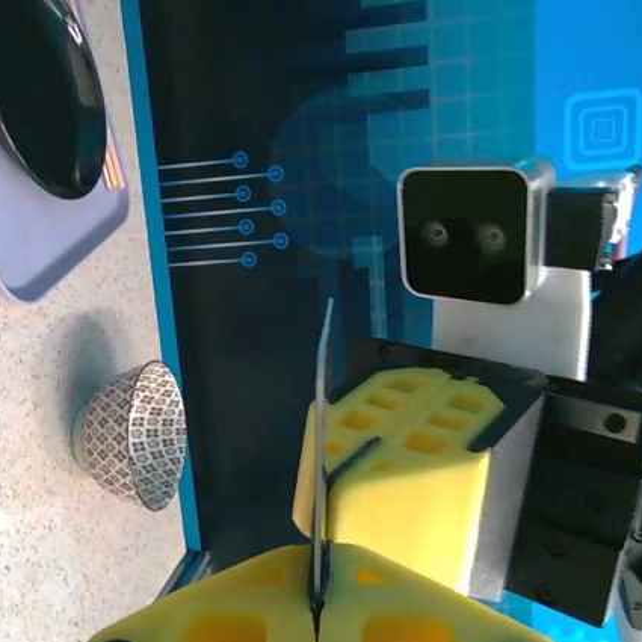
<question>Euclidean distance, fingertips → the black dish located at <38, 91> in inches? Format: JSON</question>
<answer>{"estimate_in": 16.6}</answer>
